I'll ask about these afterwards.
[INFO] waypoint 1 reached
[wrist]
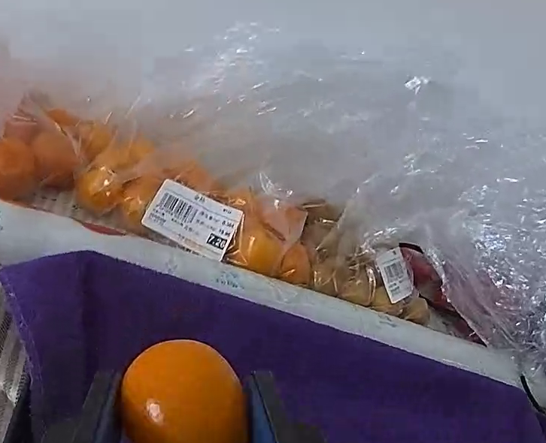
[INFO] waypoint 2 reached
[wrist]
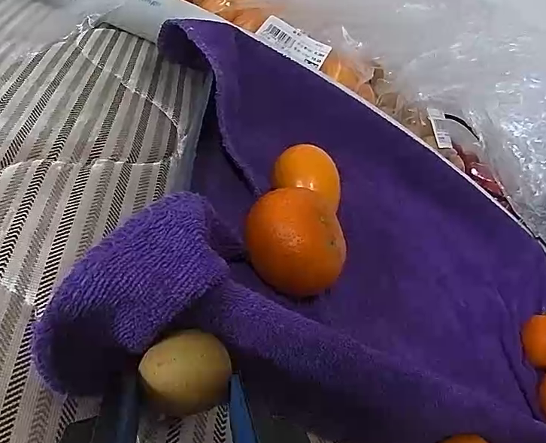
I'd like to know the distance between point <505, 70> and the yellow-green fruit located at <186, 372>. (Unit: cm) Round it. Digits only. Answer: 45
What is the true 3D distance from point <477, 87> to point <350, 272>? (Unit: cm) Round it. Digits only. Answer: 31
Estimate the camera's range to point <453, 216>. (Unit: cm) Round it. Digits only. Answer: 34
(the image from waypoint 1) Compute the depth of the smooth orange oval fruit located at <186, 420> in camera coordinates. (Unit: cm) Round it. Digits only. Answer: 10
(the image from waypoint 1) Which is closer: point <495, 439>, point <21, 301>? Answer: point <21, 301>
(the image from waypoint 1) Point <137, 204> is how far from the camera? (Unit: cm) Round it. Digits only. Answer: 29
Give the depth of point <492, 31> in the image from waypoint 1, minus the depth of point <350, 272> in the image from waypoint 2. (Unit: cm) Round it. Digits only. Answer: 14
